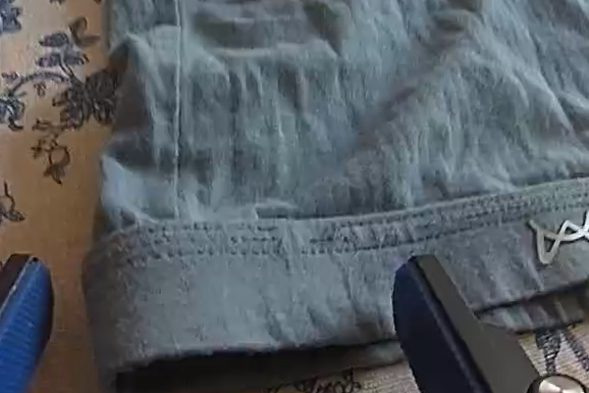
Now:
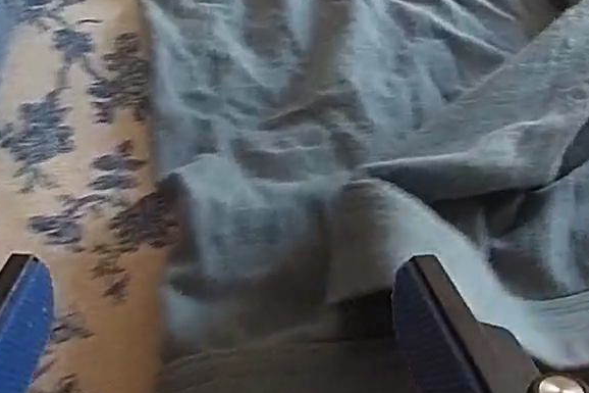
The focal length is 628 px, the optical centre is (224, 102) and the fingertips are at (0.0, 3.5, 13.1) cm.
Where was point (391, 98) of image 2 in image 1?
out of view
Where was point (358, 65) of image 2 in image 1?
out of view
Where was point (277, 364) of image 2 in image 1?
[237, 243]
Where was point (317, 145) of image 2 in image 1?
[288, 15]
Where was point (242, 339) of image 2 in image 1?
[194, 212]
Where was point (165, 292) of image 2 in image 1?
[107, 162]
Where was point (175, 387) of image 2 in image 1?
[113, 264]
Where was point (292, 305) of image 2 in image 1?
[255, 178]
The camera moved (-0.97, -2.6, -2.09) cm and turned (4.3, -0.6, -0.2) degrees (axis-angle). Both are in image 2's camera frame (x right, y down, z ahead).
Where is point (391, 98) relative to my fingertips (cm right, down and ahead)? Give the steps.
In image 1: out of view, so can't triangulate
Estimated depth ≈ 22.4 cm
Right of the camera ≈ 6.1 cm
Down from the camera ≈ -0.2 cm
Offset = (right, down, depth) - fingertips = (6.1, -0.2, 22.4) - (0.0, 3.5, 13.1) = (6.1, -3.7, 9.3) cm
If I closed now, would that point be between the fingertips? no
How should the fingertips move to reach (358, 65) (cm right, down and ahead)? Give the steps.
In image 1: out of view, so can't triangulate
Estimated depth ≈ 23.7 cm
Right of the camera = (x - centre x) · depth / focal length = (358 - 224) · 23.7 / 628 = 5.1 cm
Down from the camera = (y - centre y) · depth / focal length = (65 - 102) · 23.7 / 628 = -1.4 cm
Offset = (right, down, depth) - fingertips = (5.1, -1.4, 23.7) - (0.0, 3.5, 13.1) = (5.1, -4.9, 10.6) cm
If I closed now, would that point be between the fingertips? no
